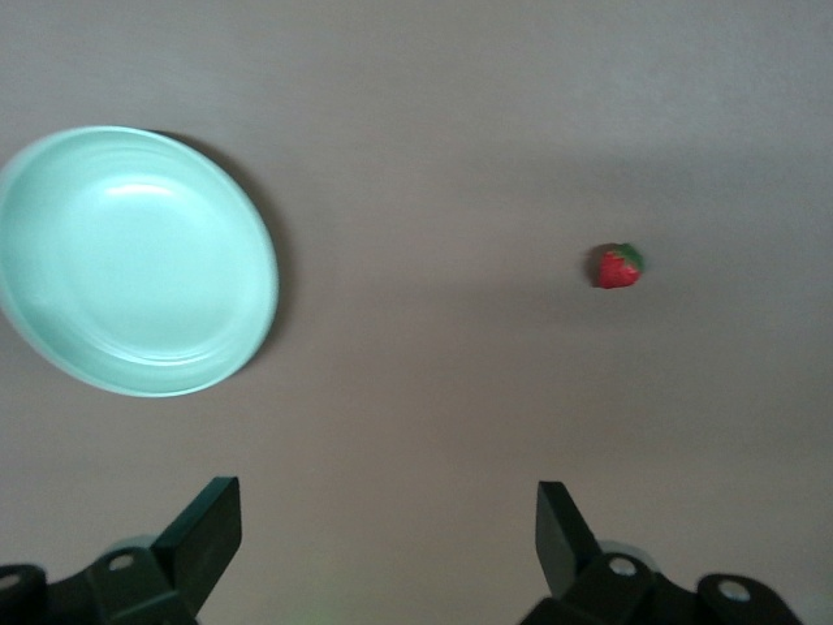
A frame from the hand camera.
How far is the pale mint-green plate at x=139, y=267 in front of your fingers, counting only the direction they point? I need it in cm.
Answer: 22.2 cm.
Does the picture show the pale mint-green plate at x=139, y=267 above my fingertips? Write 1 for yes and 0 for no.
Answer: 1.
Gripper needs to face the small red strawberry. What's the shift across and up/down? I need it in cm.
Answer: Right 15.5 cm; up 8.1 cm.
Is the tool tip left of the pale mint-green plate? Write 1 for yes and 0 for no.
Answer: 0
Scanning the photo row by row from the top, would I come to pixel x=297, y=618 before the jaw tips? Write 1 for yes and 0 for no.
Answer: 0.
